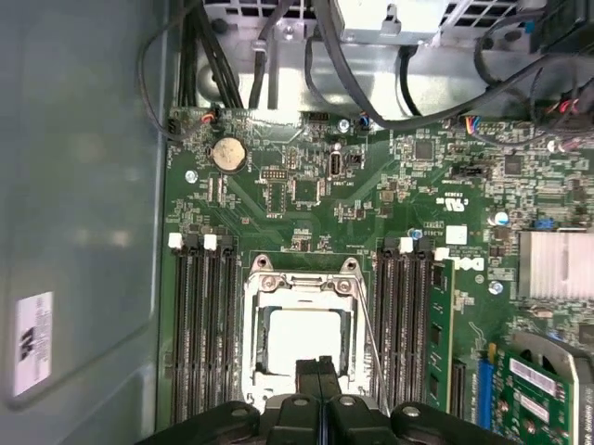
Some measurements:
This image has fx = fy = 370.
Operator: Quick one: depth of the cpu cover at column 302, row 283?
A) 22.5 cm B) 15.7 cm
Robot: A
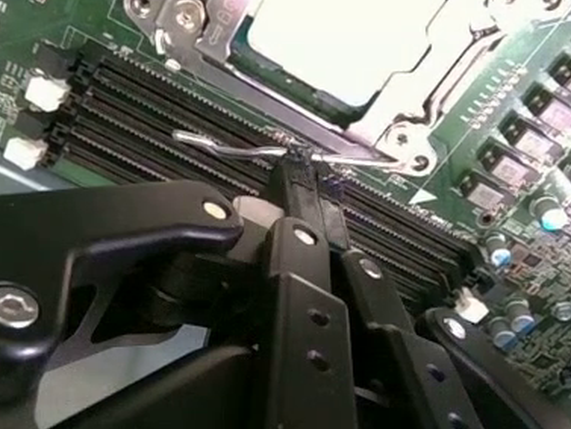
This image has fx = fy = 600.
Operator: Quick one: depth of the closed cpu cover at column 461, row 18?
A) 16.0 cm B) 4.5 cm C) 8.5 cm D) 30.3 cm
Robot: A
